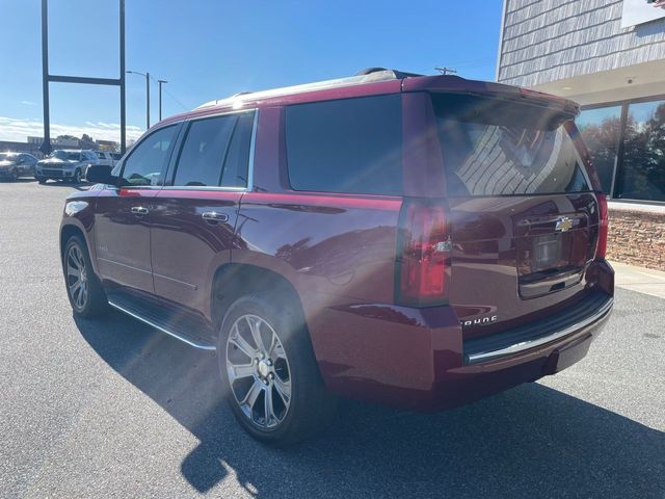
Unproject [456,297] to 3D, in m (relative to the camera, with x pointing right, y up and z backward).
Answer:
(0.55, -0.21, -2.30)

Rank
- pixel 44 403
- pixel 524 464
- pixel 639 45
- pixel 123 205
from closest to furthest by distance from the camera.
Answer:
1. pixel 524 464
2. pixel 44 403
3. pixel 123 205
4. pixel 639 45

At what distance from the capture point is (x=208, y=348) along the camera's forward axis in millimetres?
3305

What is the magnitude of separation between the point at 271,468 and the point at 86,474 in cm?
93

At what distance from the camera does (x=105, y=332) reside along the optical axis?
15.7 ft

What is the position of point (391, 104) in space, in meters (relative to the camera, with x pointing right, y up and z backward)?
(0.28, 0.69, -2.47)

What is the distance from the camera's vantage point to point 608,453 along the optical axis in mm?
2945

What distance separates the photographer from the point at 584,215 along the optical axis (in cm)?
297

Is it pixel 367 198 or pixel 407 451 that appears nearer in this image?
pixel 367 198

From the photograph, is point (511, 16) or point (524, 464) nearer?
point (524, 464)

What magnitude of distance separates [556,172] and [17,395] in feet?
12.0

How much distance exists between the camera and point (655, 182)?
9.24 meters

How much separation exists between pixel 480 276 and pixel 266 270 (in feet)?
3.82

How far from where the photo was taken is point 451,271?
7.47ft

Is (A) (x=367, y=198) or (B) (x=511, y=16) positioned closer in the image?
(A) (x=367, y=198)

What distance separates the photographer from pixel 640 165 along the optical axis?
9484 mm

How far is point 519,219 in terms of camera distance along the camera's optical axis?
249 centimetres

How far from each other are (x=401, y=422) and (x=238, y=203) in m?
1.68

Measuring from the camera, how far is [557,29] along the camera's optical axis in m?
9.58

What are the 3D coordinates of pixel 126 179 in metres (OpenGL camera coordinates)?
(-1.80, 0.61, -4.55)

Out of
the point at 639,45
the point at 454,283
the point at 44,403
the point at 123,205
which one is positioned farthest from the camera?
the point at 639,45

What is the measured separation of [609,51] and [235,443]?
8.59 metres

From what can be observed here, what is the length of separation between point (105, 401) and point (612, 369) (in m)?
3.80
